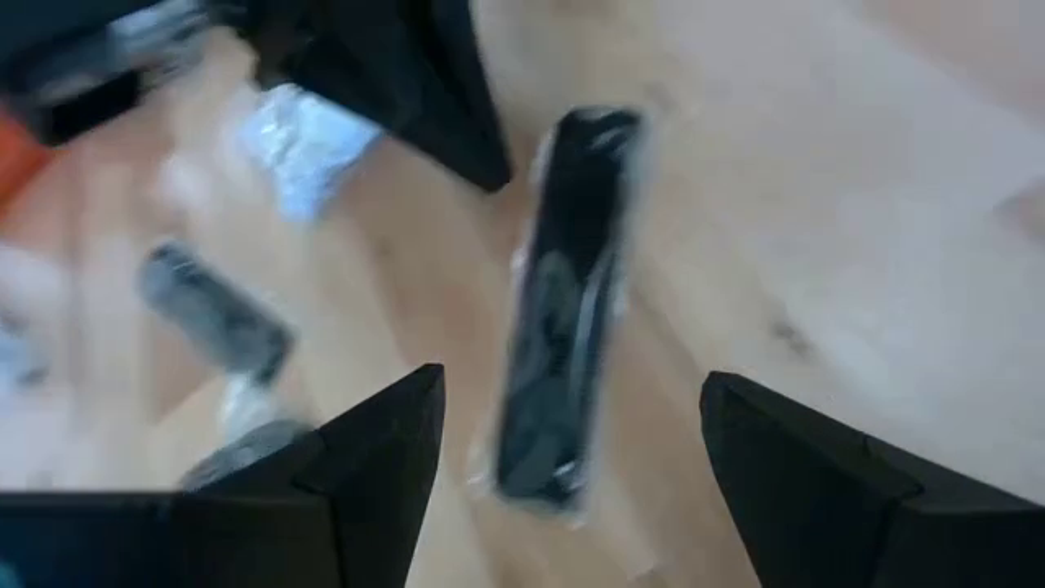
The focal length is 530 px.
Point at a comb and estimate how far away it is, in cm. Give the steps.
Pixel: (565, 294)
Edge pixels: (535, 509), (595, 107)
Apparent size = sqrt((595 - 535)**2 + (509 - 107)**2) = 406 px
Real size ~ 13.0 cm
Depth = focal length * real size / apparent size = 530 * 13.0 / 406 = 17.0 cm
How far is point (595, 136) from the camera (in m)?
0.18
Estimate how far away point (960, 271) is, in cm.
12.0
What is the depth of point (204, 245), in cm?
26.4
